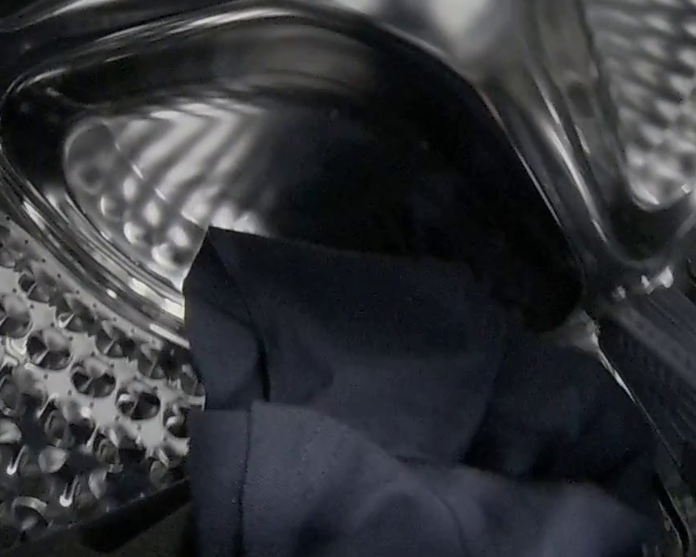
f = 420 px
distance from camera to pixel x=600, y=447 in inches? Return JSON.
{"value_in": 5.7}

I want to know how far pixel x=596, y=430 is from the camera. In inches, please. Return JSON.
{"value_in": 5.9}

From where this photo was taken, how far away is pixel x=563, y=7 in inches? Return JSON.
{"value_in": 5.8}

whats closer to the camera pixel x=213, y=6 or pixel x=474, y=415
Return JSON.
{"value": "pixel x=474, y=415"}

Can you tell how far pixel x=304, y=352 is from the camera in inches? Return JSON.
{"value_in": 6.5}

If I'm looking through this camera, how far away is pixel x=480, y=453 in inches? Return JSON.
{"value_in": 5.8}

